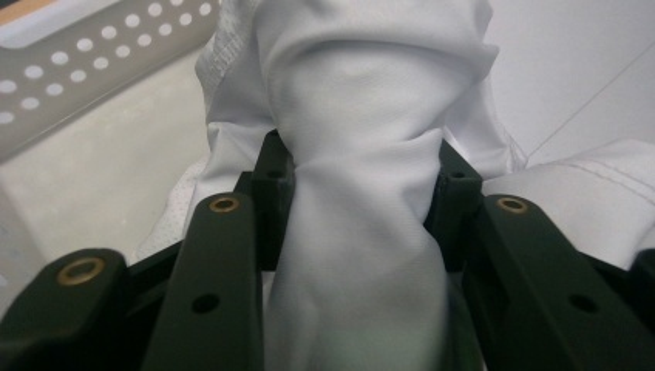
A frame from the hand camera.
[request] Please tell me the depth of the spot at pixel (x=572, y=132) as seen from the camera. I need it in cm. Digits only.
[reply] 24.4
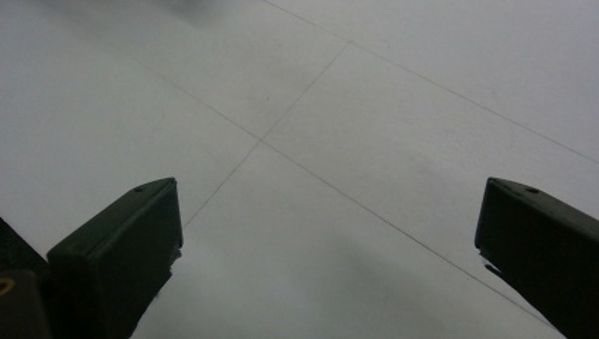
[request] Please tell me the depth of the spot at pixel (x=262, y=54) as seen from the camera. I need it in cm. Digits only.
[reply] 19.9
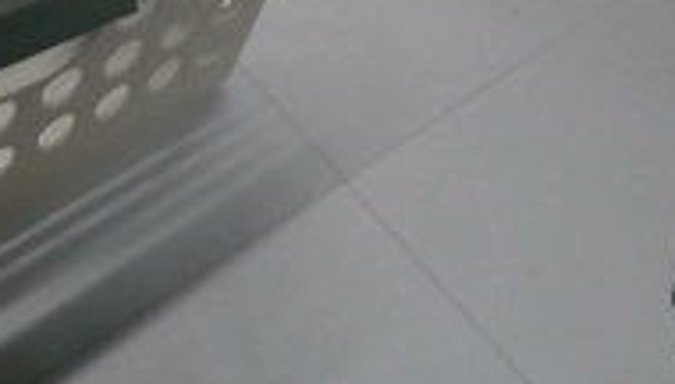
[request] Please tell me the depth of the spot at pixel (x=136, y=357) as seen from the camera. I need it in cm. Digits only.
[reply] 16.0
